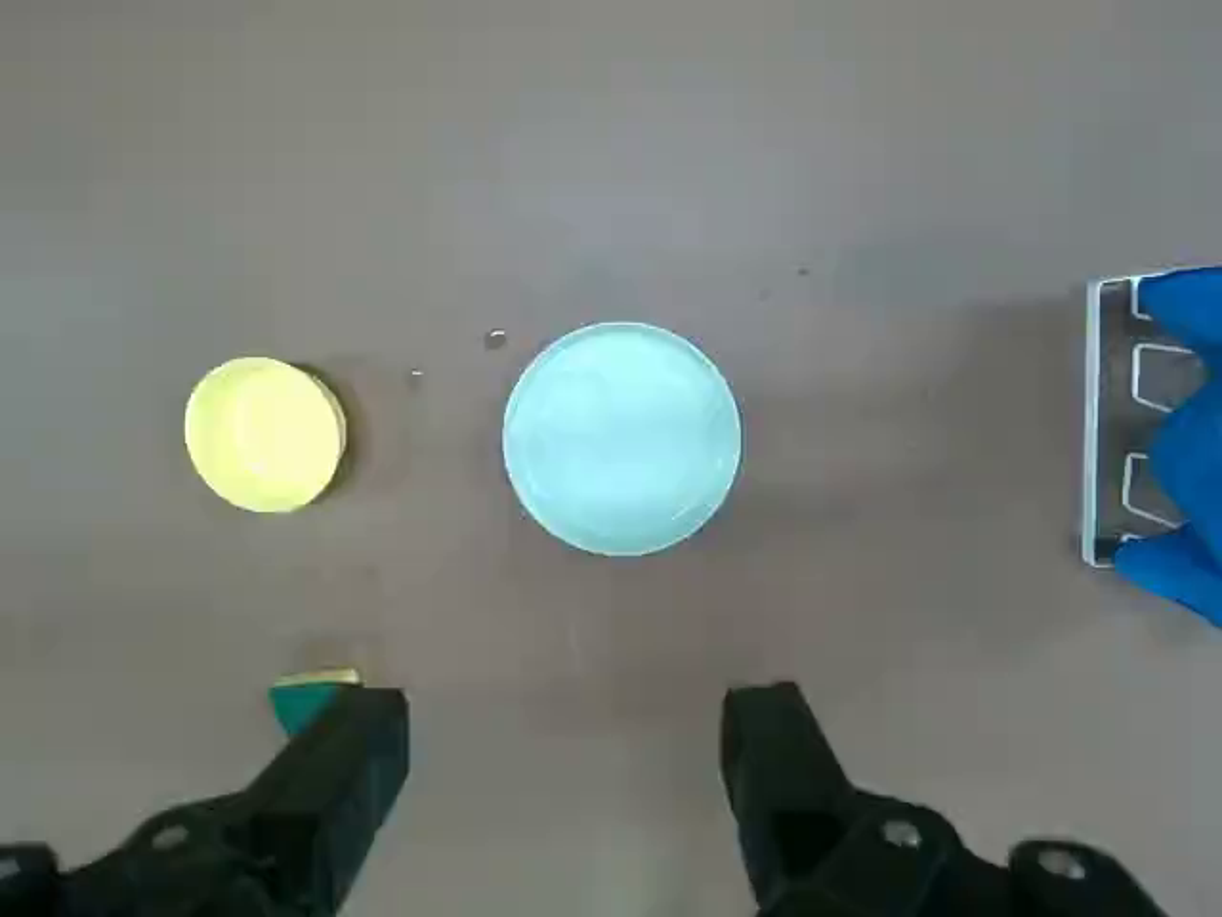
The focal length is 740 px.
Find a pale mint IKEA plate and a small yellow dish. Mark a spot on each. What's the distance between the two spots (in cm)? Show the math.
Pale mint IKEA plate: at (621, 440), depth ~ 58.8 cm
Small yellow dish: at (264, 425), depth ~ 59.2 cm
Difference across the image ~ 28.7 cm
Depth difference = 59.2 - 58.8 = 0.4 cm
Total distance = sqrt(difference across the image**2 + depth difference**2) = sqrt(28.7**2 + 0.4**2) = 28.7 cm
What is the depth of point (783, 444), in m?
0.588
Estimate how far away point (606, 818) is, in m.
0.665
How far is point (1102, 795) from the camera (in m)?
0.647
